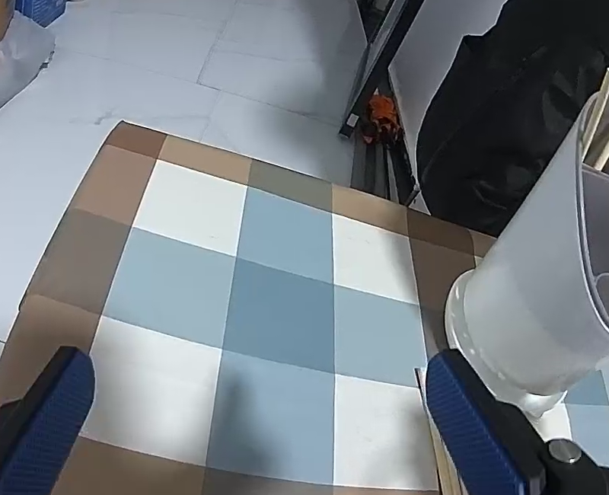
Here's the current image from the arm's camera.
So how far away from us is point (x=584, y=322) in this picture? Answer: It's 20.0 centimeters away.
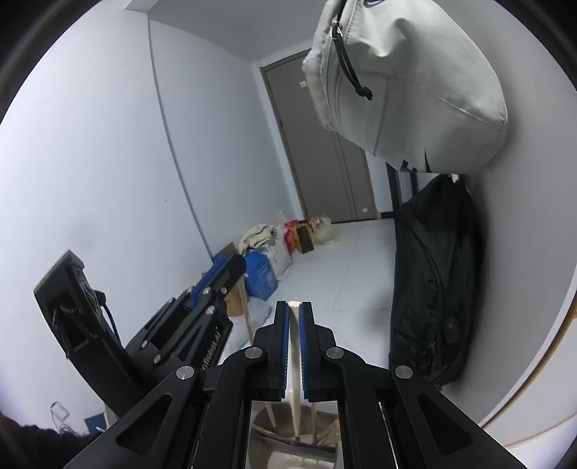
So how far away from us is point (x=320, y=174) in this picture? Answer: It's 226.3 centimeters away.
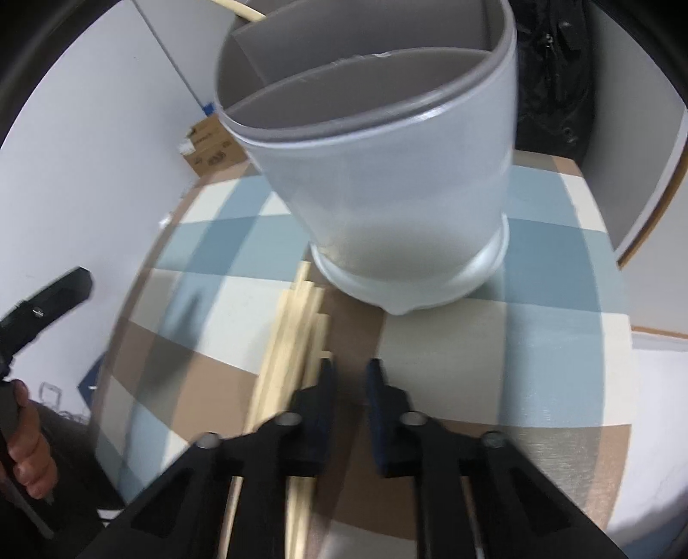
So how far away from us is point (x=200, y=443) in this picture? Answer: It's 6.2 centimeters away.
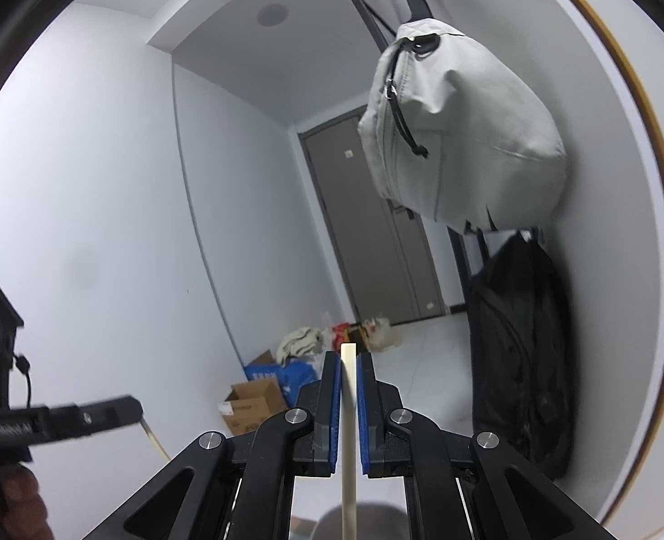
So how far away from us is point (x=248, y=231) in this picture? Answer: It's 167.9 centimeters away.
